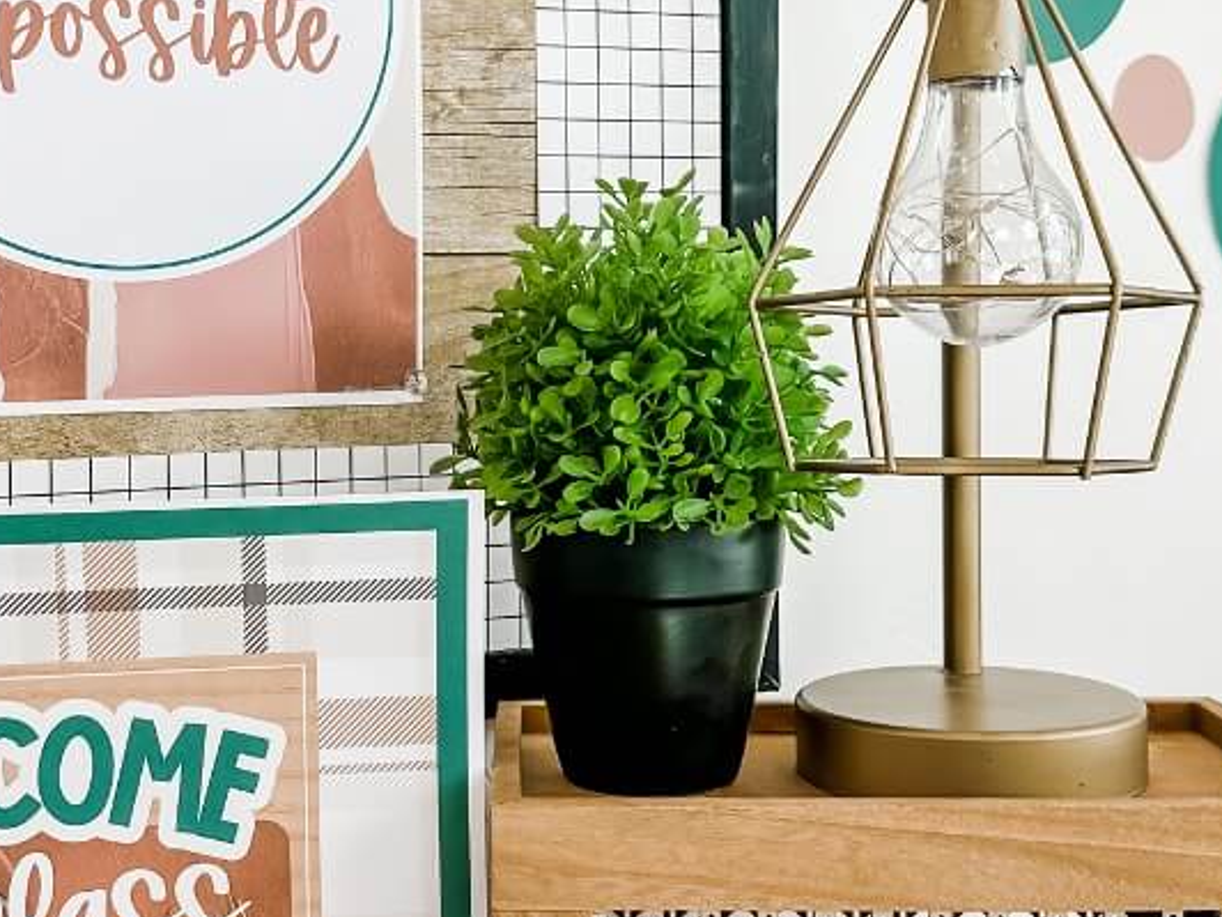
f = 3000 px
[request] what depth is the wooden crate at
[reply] 0.854 metres.
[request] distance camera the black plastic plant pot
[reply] 0.872 metres.
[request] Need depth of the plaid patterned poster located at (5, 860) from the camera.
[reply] 0.892 metres.
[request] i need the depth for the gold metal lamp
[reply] 0.844 metres.
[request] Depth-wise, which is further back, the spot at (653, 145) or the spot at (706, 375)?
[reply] The spot at (653, 145).
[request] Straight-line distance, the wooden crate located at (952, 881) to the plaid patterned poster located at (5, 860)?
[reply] 0.278 metres.
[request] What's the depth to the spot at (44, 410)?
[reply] 0.941 metres.
